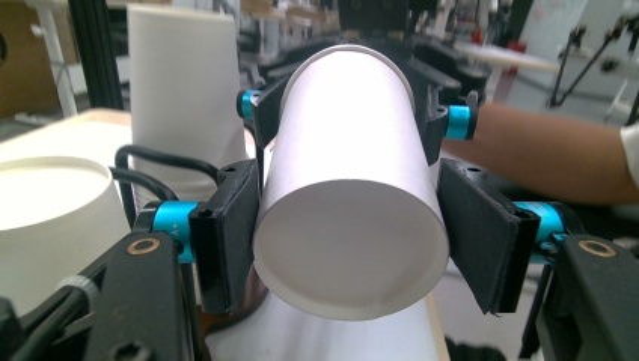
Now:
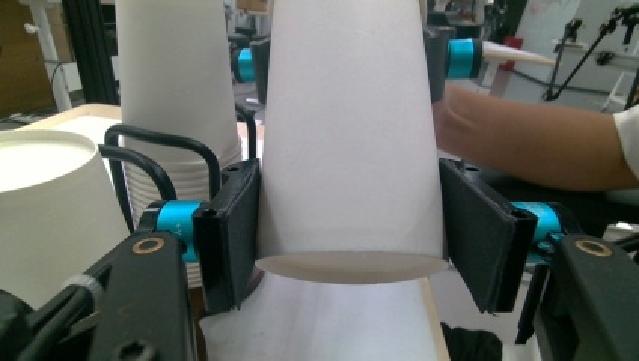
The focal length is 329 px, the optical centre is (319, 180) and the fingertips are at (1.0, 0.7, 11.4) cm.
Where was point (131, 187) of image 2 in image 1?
[140, 206]
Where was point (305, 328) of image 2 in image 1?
[310, 347]
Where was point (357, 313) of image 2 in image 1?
[363, 332]
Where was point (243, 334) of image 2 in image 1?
[249, 352]
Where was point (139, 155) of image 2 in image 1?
[149, 178]
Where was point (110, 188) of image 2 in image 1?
[122, 214]
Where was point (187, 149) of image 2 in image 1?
[196, 170]
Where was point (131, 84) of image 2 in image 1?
[143, 106]
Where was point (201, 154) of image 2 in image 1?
[209, 174]
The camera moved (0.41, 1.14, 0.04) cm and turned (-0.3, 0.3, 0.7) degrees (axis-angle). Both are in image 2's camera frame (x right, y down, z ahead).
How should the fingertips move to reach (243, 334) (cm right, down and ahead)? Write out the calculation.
Match in image 1: (249, 352)
Lens distortion: small
Without the rotation = (249, 352) rotated by (0.3, -0.3, -0.7) degrees = (249, 351)
Parallax in y = 351 − 334 = 17 px
Pixels from centre = 351 − 180 = 171 px
Depth = (focal length × move down − pixels from centre × move ahead) / parallax = (329 × 1.14 − 171 × 0.04) / 17 = (375.06 − 6.84) / 17 = 368.22 / 17 = 21.7 cm
Right of the camera = (x − centre x) × depth / focal length = (243 − 319) × 21.7 / 329 = -5.0 cm
Down from the camera = (y − centre y) × depth / focal length = (334 − 180) × 21.7 / 329 = 10.2 cm
Offset = (right, down, depth) − fingertips = (-5.0, 10.2, 21.7) − (1.0, 0.7, 11.4) = (-6.0, 9.5, 10.3) cm
Between the fingers? no
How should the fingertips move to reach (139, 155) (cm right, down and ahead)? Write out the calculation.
Match in image 1: (149, 178)
Lens distortion: small
Without the rotation = (149, 178) rotated by (0.3, -0.3, -0.7) degrees = (147, 178)
Parallax in y = 178 − 155 = 23 px
Pixels from centre = 178 − 180 = -2 px
Depth = (focal length × move down − pixels from centre × move ahead) / parallax = (329 × 1.14 − (-2) × 0.04) / 23 = (375.06 − (-0.08)) / 23 = 375.14 / 23 = 16.3 cm
Right of the camera = (x − centre x) × depth / focal length = (139 − 319) × 16.3 / 329 = -8.9 cm
Down from the camera = (y − centre y) × depth / focal length = (155 − 180) × 16.3 / 329 = -1.2 cm
Offset = (right, down, depth) − fingertips = (-8.9, -1.2, 16.3) − (1.0, 0.7, 11.4) = (-9.9, -1.9, 4.9) cm
Between the fingers? no
